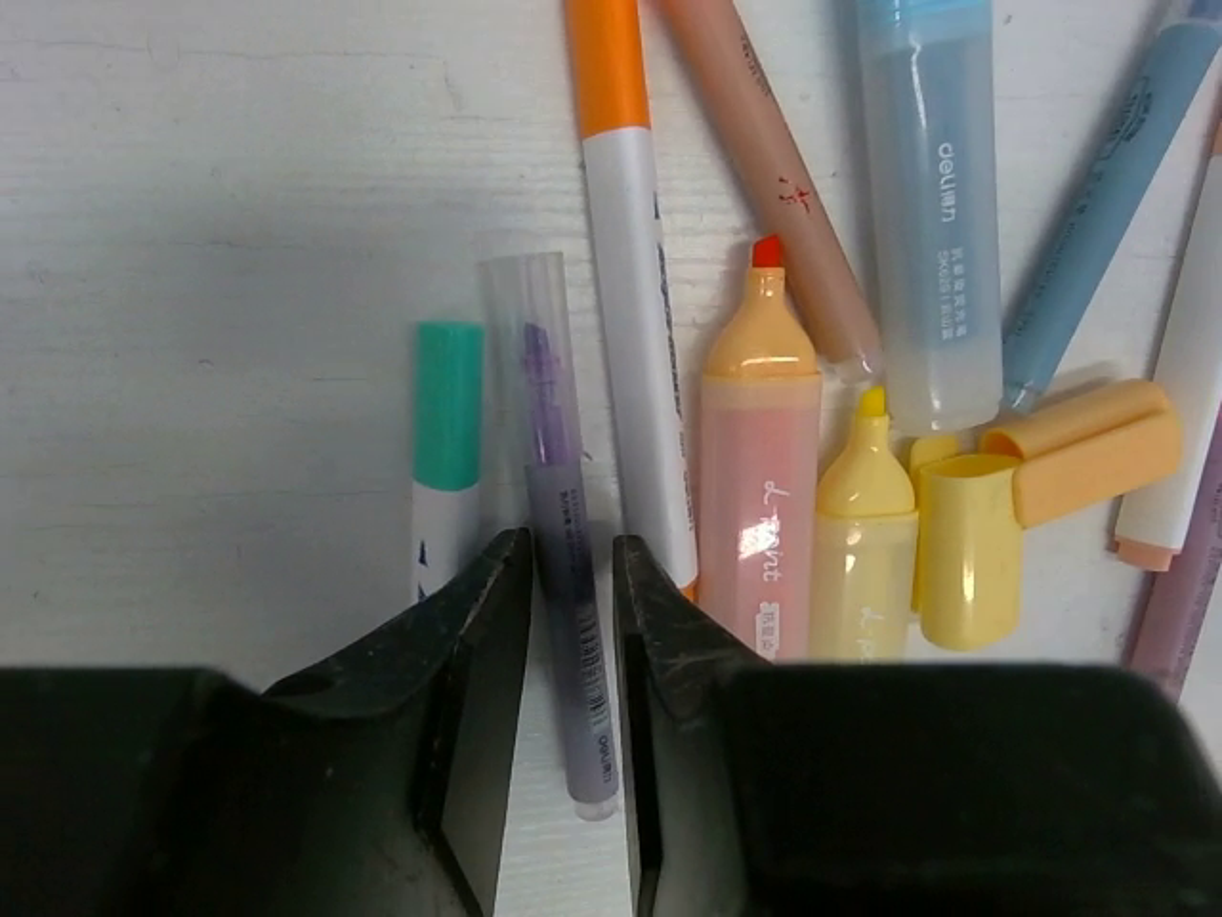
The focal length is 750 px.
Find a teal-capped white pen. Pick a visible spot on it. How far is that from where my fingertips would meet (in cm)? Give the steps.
Where the fingertips would meet: at (569, 550), depth: about 14.9 cm
Teal-capped white pen: at (447, 348), depth: about 13.5 cm
Ahead = object depth - fingertip depth = 13.5 - 14.9 = -1.4 cm
Right of the fingertips: about -2.1 cm
Down from the fingertips: about -3.8 cm
Distance = sqrt(ahead^2 + right^2 + down^2) = sqrt((-1.4)^2 + (-2.1)^2 + (-3.8)^2) = 4.6 cm
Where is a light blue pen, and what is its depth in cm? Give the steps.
Pixel: (1173, 71)
Edges: (1084, 188), (1134, 213)
Span in pixels = sqrt((1134 - 1084)^2 + (213 - 188)^2) = 56 px
Real span: about 1.1 cm
Distance = focal length * real span / span in pixels = 750 * 1.1 / 56 = 14.7 cm
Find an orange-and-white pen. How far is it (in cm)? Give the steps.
Pixel: (604, 100)
Edges: (599, 301), (668, 293)
Span in pixels = sqrt((668 - 599)^2 + (301 - 293)^2) = 69 px
Real span: about 1.3 cm
Distance = focal length * real span / span in pixels = 750 * 1.3 / 69 = 14.1 cm
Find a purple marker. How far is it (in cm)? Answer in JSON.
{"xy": [524, 285], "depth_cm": 13.8}
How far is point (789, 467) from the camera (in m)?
0.15
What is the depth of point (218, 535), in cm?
14.1
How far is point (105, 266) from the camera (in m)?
0.13
